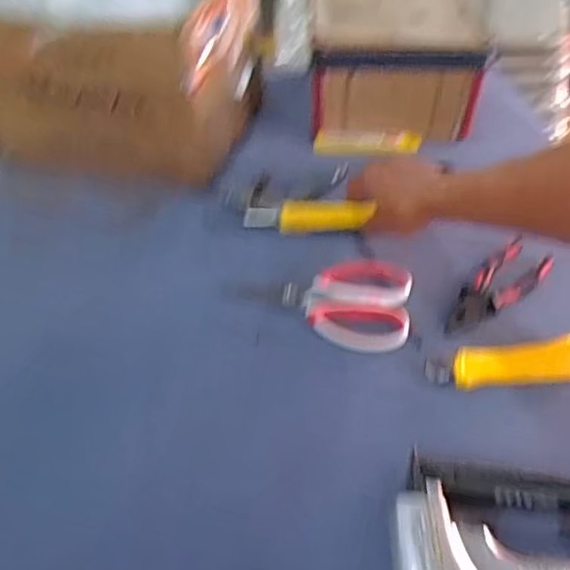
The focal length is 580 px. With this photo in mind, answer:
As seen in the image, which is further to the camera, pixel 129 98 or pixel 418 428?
pixel 129 98

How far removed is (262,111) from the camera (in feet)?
2.577

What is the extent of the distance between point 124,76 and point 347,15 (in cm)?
29.9

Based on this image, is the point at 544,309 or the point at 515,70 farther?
the point at 515,70

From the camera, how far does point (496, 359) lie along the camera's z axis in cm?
50.8

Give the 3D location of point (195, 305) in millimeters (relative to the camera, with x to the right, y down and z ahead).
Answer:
(-88, 20, 573)

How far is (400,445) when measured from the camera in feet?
1.604

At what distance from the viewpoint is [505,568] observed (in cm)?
37.9

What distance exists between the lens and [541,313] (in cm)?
57.5

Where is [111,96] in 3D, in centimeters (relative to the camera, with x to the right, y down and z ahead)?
(-18.6, -20.1, 62.2)

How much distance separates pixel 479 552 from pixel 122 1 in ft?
2.084

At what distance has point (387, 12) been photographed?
734mm

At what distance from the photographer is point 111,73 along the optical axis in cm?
59.8

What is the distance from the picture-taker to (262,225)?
0.648 m

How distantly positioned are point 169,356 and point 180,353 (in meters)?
0.011

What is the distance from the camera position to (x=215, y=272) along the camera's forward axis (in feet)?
1.984

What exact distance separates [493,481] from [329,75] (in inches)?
19.38

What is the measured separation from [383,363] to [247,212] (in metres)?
0.239

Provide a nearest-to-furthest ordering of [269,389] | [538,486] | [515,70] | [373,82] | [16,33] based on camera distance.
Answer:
[538,486] < [269,389] < [16,33] < [373,82] < [515,70]

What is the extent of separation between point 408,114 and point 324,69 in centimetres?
12.4

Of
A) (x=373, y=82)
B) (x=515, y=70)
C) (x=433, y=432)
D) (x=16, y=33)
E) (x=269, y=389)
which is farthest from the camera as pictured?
(x=515, y=70)

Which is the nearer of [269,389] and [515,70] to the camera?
[269,389]

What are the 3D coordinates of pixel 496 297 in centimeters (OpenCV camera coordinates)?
(20.9, 1.2, 57.4)
